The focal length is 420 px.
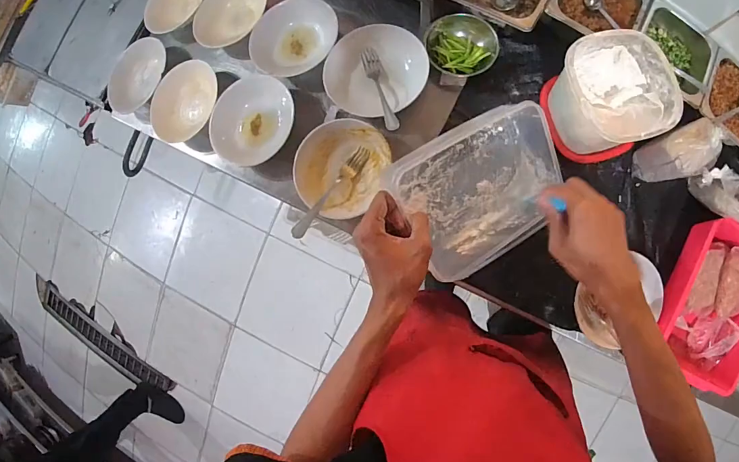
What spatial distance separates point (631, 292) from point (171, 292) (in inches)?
70.06

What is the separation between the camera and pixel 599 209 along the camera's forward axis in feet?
1.277

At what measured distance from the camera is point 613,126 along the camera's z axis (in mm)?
495

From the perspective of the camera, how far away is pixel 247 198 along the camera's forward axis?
5.400ft

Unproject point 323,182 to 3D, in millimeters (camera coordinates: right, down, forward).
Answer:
(-78, -79, 683)

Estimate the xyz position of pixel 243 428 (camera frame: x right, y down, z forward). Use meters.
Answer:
(-0.600, 0.831, 1.640)

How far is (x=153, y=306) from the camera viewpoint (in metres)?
1.707

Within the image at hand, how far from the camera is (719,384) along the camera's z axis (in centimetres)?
52.4

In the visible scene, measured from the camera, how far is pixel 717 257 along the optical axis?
1.917 ft

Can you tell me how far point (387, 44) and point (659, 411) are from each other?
672 mm

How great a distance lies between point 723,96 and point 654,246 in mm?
326

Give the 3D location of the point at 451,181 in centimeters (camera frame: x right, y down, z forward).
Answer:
(11.0, -6.9, 56.5)

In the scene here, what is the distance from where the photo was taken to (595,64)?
535 mm

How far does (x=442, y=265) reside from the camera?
1.893 feet

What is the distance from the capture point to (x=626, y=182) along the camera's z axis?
641 millimetres

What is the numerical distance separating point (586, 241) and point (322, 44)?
555mm

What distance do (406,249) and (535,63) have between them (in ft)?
1.506

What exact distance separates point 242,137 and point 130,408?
1698mm
